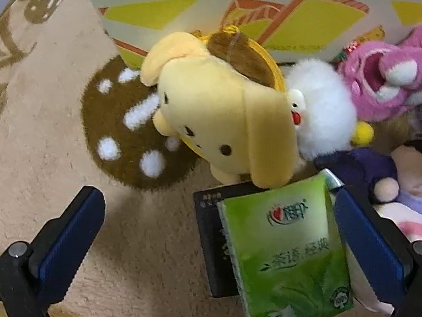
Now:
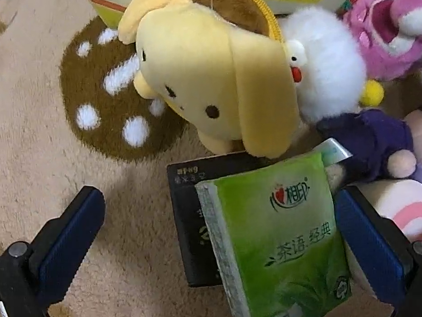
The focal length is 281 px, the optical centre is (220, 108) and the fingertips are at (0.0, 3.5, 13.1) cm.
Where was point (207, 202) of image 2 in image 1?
[222, 223]
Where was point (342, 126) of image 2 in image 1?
[336, 162]
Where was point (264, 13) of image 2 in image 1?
[272, 69]
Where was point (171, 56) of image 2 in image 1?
[191, 101]
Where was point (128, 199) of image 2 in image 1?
[144, 223]
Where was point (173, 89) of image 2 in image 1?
[192, 130]
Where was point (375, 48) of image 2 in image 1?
[364, 96]
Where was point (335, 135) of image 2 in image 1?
[329, 167]
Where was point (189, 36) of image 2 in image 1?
[207, 85]
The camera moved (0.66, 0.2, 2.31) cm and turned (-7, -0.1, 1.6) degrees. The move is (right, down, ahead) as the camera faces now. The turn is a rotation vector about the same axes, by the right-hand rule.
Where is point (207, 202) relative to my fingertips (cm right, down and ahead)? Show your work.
Match in image 1: (222, 223)
Lens distortion: small
With the camera's turn undone = (222, 223) rotated by (7, 0.1, -1.6) degrees = (225, 185)
Parallax in x = 225 - 207 = 18 px
Pixels from centre = 225 - 220 = 5 px
Depth = (focal length × move right - pixels from centre × move ahead) / parallax = (281 × 0.66 - 5 × 2.31) / 18 = (185.46 - 11.55) / 18 = 173.91 / 18 = 9.7 cm
Right of the camera = (x - centre x) × depth / focal length = (207 - 220) × 9.7 / 281 = -0.4 cm
Down from the camera = (y - centre y) × depth / focal length = (202 - 108) × 9.7 / 281 = 3.2 cm
From the fingertips = (right, down, depth) - fingertips = (-0.4, 3.2, 9.7) - (0.0, 3.5, 13.1) = (-0.4, -0.3, -3.4) cm
If I closed now, would that point be between the fingertips? maybe
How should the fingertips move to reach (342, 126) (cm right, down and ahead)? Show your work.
Match in image 1: (336, 162)
Lens distortion: too large to triangulate
Depth by eye ≈ 12.3 cm
Right of the camera ≈ 5.8 cm
Down from the camera ≈ 0.8 cm
From the fingertips = (right, down, depth) - fingertips = (5.8, 0.8, 12.3) - (0.0, 3.5, 13.1) = (5.8, -2.7, -0.8) cm
If I closed now, would that point be between the fingertips? no
